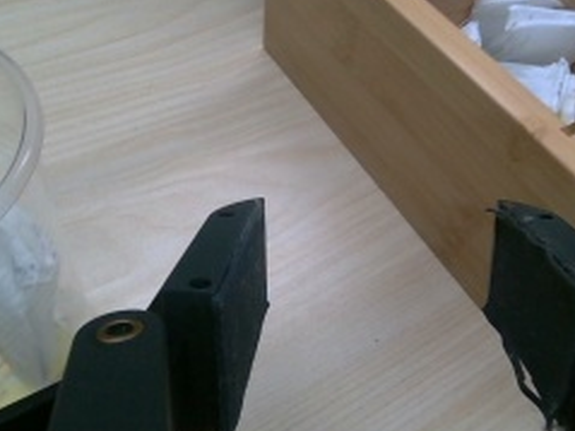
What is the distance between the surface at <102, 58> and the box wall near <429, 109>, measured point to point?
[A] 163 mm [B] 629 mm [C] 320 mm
A
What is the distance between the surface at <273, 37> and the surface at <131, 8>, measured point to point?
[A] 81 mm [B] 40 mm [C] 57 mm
A
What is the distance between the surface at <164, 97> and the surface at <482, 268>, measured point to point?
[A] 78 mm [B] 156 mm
B
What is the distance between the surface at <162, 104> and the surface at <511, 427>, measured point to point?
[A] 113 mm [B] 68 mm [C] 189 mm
C
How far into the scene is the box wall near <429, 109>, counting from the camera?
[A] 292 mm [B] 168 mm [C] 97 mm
B
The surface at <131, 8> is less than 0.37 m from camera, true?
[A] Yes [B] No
A
